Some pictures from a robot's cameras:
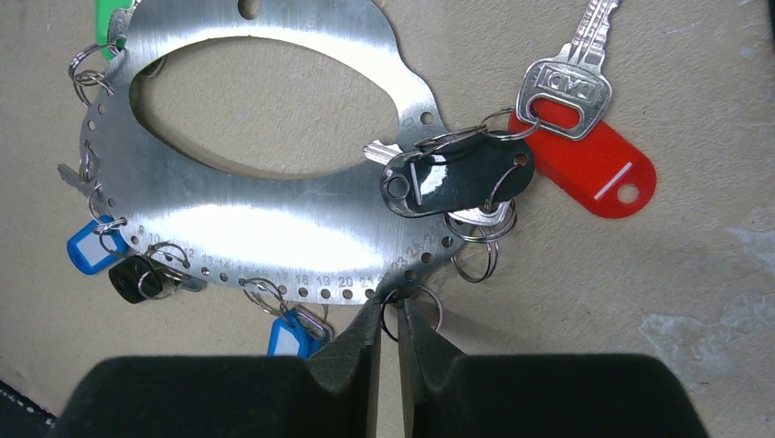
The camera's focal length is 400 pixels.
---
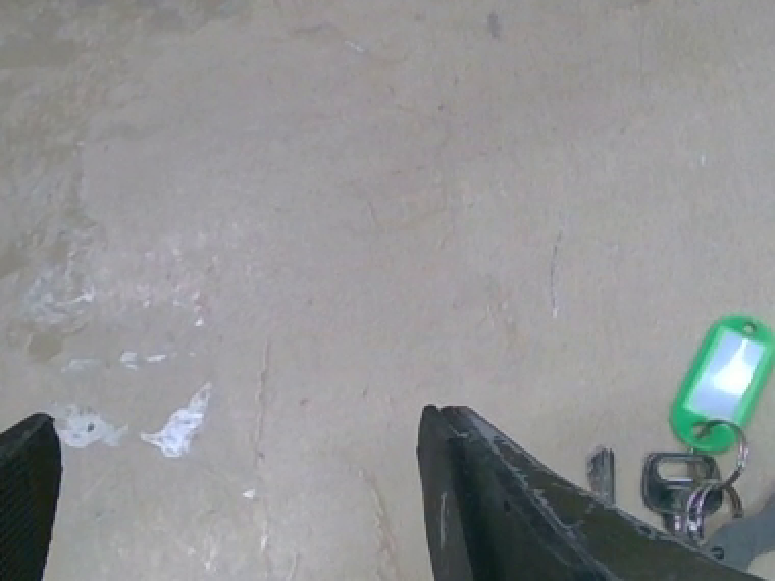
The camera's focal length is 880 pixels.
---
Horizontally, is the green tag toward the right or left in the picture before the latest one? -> left
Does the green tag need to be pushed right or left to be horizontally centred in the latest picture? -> left
